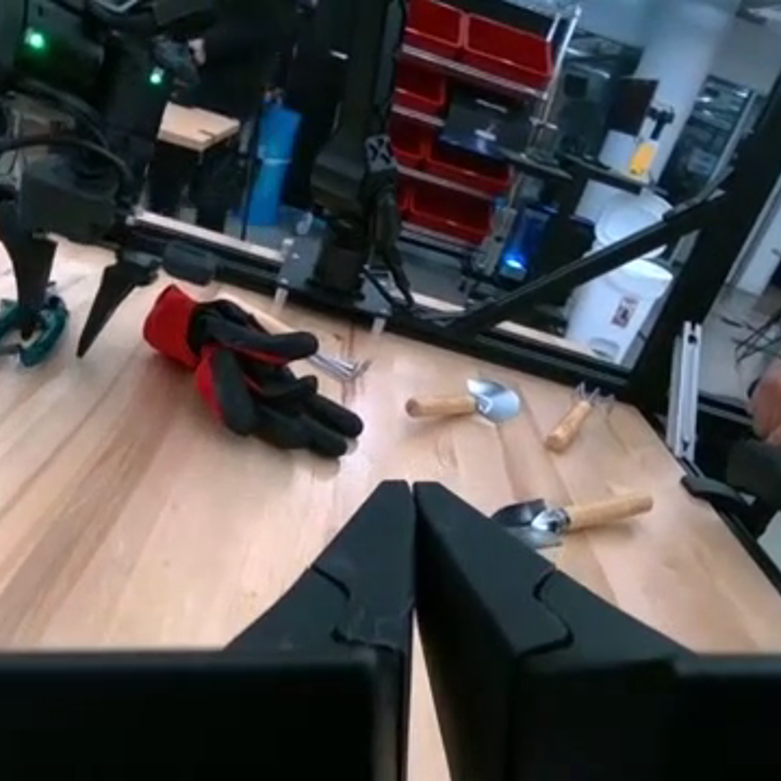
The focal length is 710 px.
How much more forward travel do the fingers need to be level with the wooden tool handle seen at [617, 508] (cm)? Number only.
35
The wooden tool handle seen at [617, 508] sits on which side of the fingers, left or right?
right
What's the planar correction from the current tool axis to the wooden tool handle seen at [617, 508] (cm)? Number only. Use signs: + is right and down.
18, 19
